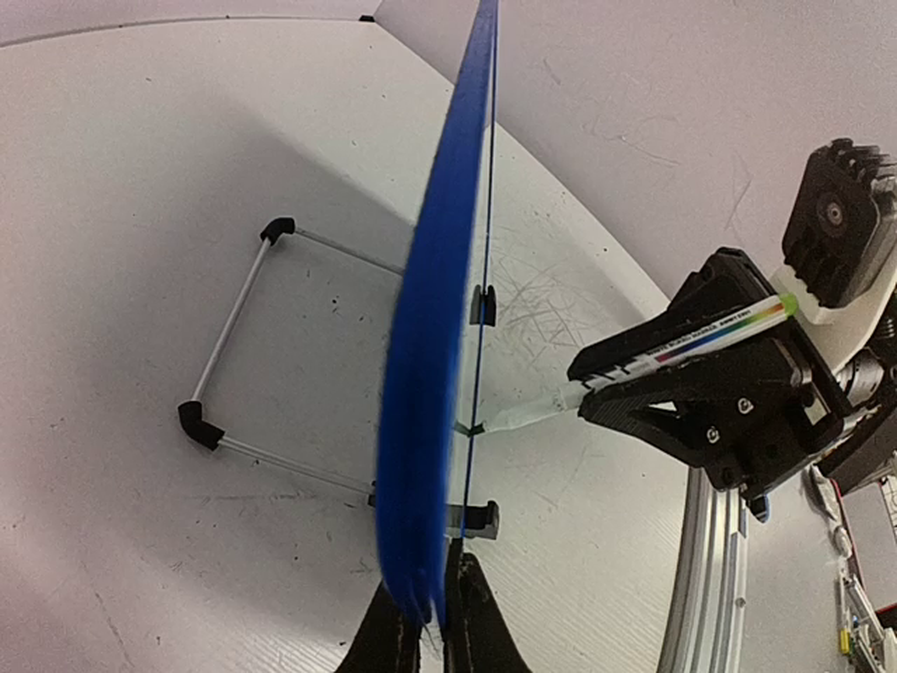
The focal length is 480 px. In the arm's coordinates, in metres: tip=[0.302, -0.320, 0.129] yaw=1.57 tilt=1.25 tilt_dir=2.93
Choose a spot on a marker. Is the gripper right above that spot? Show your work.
Marker: at (746, 323)
Going straight down, the gripper lands at: (278, 616)
Error right in the image ≈ 0.096 m
Error up in the image ≈ 0.077 m
Image right, in the arm's axes = (cos(yaw), sin(yaw)) = (cos(1.57), sin(1.57)) = (0.001, 1.000)
Image up, in the arm's axes = (-sin(yaw), cos(yaw)) = (-1.000, 0.001)
Move = error right × image right + error up × image up = 0.096 × (0.001, 1.000) + 0.077 × (-1.000, 0.001) = (-0.077, 0.096) m
New position = tip + move = (0.302, -0.320) + (-0.077, 0.096) = (0.225, -0.224) m
Distance to move = √((-0.077)² + 0.096²) = 0.123 m
Lined up (within 0.02 m)? 0.123 ≥ 0.02, so no
